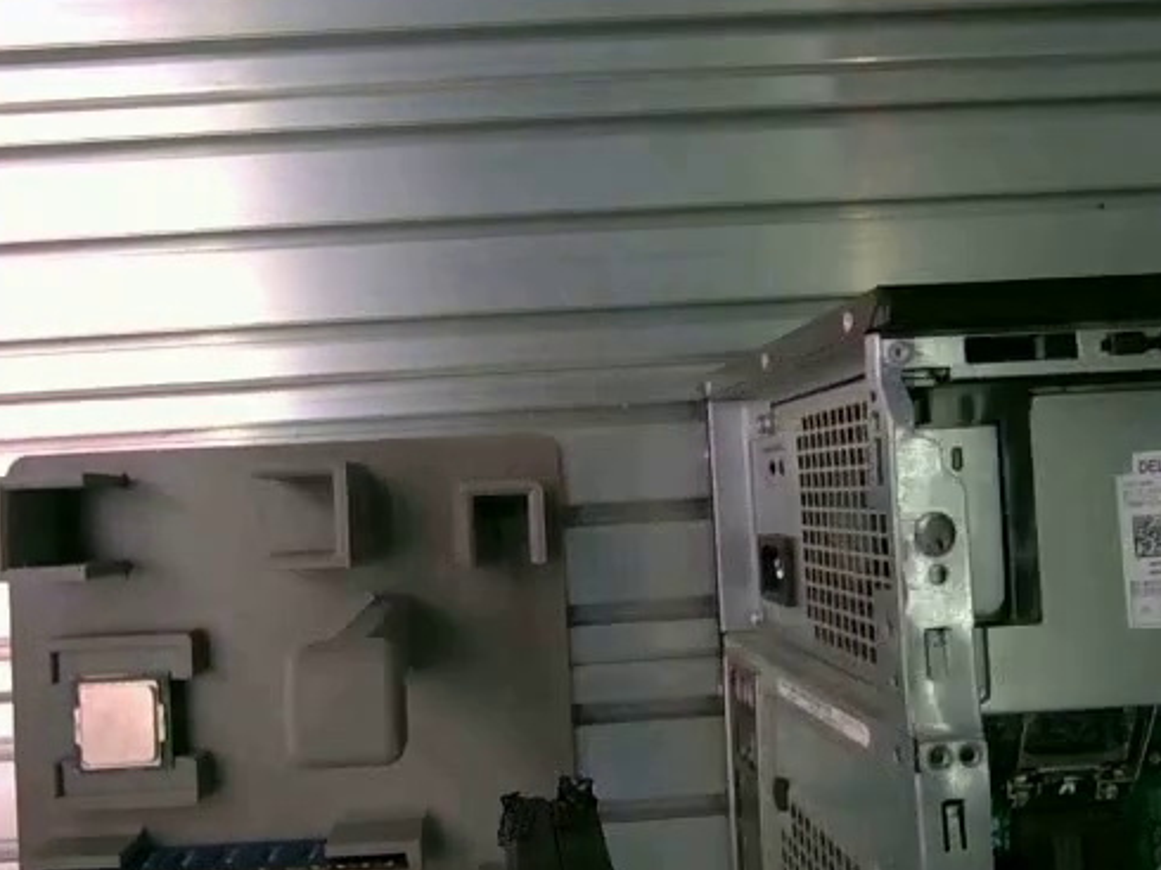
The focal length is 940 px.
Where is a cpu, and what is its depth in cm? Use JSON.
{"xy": [119, 724], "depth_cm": 35.1}
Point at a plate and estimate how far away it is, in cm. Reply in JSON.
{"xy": [448, 674], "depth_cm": 36.9}
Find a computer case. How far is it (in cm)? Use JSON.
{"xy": [856, 603], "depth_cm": 27.2}
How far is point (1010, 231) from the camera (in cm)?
38.8
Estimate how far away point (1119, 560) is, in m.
0.223
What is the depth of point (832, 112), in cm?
38.8
